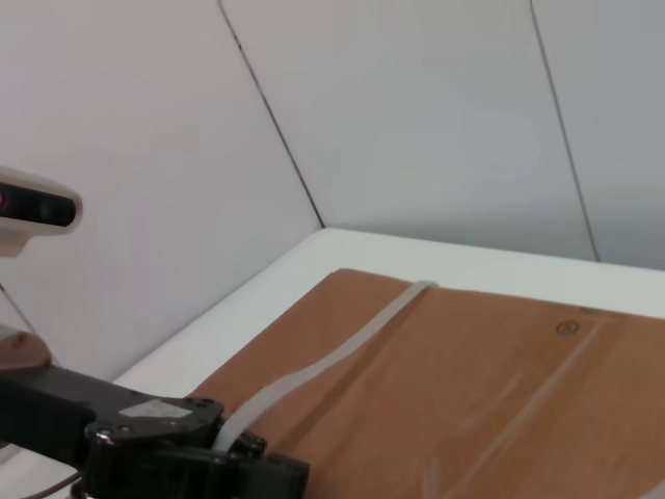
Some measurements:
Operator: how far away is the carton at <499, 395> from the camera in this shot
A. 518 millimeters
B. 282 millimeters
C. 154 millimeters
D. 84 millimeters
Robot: B.
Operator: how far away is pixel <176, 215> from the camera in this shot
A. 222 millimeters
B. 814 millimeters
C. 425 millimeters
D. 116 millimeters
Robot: B.
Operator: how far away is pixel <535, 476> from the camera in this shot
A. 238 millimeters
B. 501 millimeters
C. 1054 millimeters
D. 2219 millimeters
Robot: A.
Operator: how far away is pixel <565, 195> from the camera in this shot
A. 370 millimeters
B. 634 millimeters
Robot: B.
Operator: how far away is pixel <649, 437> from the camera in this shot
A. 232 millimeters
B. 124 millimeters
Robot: A.
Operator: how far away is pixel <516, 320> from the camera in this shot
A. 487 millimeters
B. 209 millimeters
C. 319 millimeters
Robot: C.
